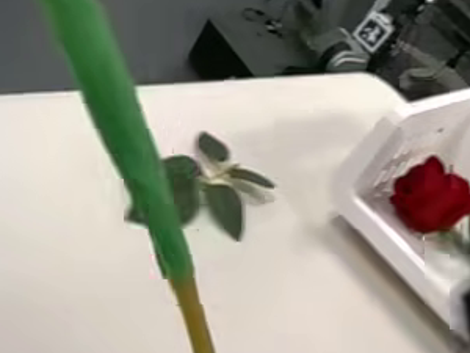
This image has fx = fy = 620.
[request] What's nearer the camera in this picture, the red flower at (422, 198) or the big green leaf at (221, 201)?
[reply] big green leaf
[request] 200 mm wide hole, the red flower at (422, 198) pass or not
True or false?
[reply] true
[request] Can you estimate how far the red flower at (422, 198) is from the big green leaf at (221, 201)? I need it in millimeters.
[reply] 221
